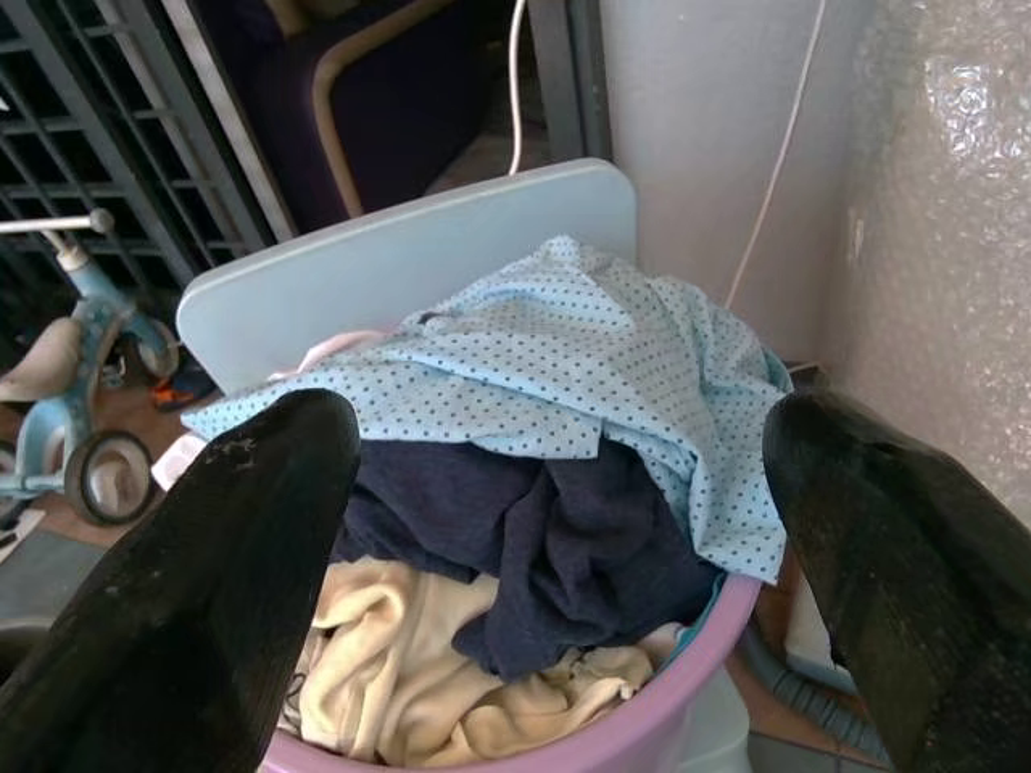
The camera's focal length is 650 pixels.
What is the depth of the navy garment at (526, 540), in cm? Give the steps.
Real size: about 9.1 cm
Edge pixels: (526, 460), (528, 674)
Size in pixels = sqrt((528 - 526)^2 + (674 - 460)^2) = 214 px
Depth = focal length * real size / size in pixels = 650 * 9.1 / 214 = 27.6 cm
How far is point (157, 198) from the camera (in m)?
1.26
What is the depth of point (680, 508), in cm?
30.4
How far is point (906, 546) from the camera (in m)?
0.07
